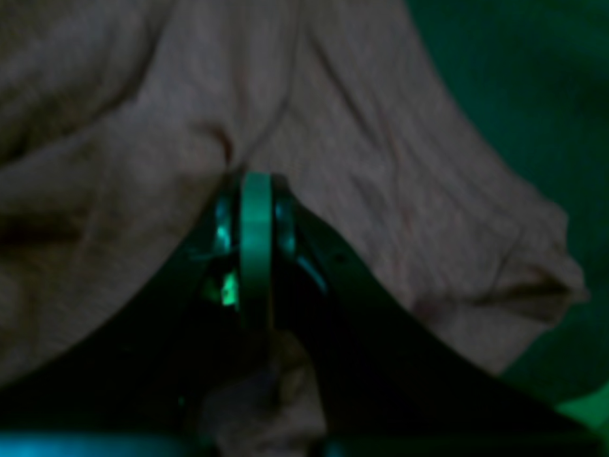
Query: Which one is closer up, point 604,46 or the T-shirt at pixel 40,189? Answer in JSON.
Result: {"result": "T-shirt at pixel 40,189"}
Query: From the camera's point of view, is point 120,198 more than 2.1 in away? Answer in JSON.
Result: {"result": true}
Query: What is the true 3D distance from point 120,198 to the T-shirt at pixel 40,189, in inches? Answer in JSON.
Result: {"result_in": 1.0}
